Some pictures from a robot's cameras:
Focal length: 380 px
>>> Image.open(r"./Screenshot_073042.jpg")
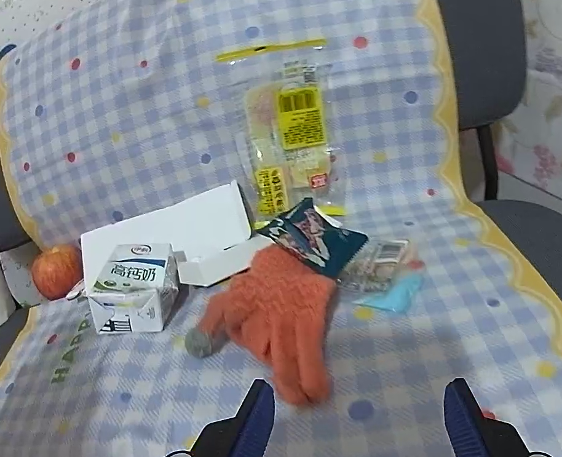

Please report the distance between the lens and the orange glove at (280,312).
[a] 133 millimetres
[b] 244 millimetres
[b]
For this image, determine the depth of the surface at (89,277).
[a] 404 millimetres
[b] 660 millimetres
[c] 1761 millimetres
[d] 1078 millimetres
[a]
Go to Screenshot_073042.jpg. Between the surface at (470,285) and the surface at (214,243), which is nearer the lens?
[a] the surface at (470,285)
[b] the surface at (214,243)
[a]
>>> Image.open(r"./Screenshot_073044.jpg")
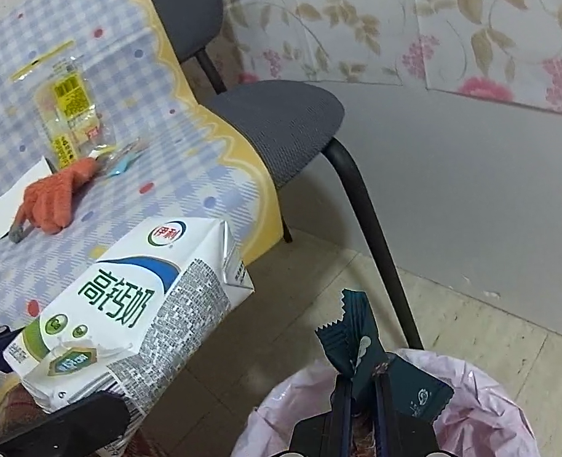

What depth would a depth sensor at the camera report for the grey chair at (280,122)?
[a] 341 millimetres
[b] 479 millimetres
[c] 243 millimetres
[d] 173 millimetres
[a]
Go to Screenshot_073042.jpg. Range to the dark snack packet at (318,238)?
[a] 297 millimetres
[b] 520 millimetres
[a]
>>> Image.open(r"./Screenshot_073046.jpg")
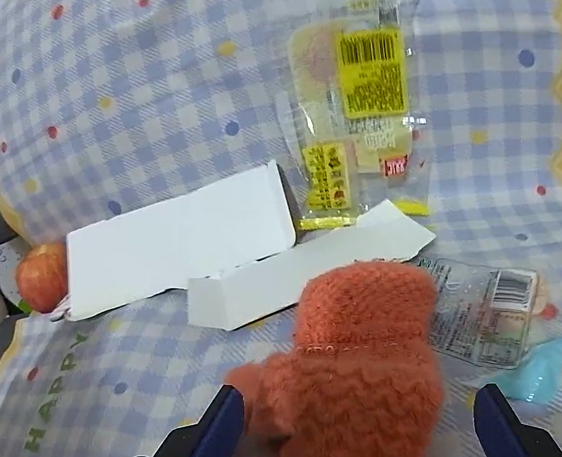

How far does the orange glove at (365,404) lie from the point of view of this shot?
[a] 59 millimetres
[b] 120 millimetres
[b]
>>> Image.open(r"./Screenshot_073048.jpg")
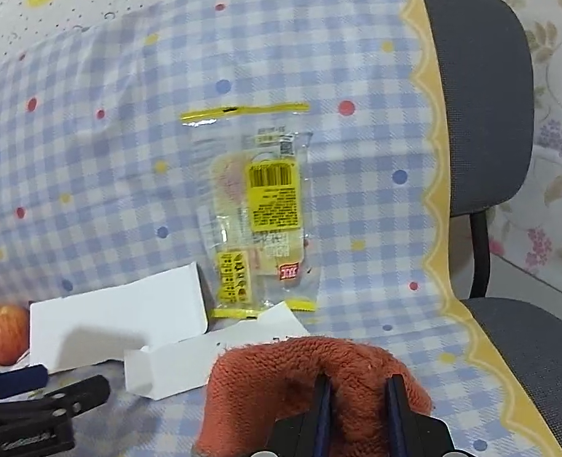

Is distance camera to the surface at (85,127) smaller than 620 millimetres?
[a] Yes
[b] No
[a]
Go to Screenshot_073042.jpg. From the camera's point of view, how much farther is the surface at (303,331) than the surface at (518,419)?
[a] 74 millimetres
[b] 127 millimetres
[a]
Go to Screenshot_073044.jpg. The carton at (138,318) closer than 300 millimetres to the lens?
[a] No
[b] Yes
[b]
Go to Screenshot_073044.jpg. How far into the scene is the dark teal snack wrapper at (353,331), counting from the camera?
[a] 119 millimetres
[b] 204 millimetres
[a]
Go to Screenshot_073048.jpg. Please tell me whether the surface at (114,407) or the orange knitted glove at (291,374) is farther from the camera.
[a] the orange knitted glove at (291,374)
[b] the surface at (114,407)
[b]
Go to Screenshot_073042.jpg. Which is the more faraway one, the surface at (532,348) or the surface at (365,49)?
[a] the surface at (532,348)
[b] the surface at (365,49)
[b]
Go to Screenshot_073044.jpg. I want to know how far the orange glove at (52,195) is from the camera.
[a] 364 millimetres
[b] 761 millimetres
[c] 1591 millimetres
[a]
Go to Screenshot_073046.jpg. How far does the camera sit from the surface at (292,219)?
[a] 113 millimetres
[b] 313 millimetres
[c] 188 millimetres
[b]
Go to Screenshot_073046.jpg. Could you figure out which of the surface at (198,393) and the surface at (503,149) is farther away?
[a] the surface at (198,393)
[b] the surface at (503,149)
[b]
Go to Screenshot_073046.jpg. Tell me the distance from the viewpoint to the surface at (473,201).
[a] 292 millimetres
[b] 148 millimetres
[a]
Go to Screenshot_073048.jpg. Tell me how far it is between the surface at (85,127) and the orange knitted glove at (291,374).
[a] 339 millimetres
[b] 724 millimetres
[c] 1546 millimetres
[a]
